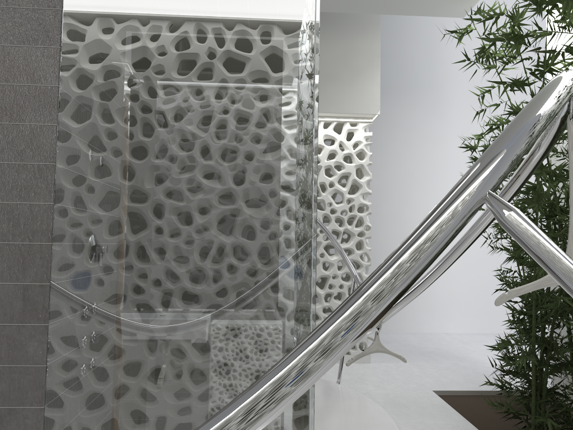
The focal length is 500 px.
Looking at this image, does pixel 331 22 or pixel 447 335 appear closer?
pixel 331 22

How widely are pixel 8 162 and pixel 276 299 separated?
3.30 ft

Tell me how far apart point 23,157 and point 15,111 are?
6.2 inches

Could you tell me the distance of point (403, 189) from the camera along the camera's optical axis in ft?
28.9

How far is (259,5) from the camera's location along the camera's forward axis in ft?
5.70

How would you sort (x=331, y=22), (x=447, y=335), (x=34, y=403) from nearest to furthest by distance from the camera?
(x=34, y=403) < (x=331, y=22) < (x=447, y=335)

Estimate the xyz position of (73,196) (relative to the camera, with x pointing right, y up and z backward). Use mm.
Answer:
(-716, 61, -1664)

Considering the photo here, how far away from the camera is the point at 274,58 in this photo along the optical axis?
5.67ft

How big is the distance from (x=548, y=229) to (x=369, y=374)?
2763mm

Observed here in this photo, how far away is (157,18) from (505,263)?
8467 millimetres

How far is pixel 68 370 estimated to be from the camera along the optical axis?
1.63 metres

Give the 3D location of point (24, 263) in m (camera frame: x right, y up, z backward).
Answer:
(-0.87, -0.16, -1.64)

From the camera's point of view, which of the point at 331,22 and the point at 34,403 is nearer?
the point at 34,403

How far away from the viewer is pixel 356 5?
204 inches

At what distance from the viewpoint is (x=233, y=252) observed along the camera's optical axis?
1.68 meters

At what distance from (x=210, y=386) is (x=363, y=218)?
497 centimetres

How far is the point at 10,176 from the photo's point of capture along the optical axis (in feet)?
5.43

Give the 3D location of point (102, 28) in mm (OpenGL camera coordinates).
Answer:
(-633, 639, -1703)

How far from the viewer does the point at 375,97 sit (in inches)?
241

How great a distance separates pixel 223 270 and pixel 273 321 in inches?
9.5

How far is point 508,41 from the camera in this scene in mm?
3245

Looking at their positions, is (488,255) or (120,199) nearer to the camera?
(120,199)

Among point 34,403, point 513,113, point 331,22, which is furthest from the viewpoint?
point 331,22
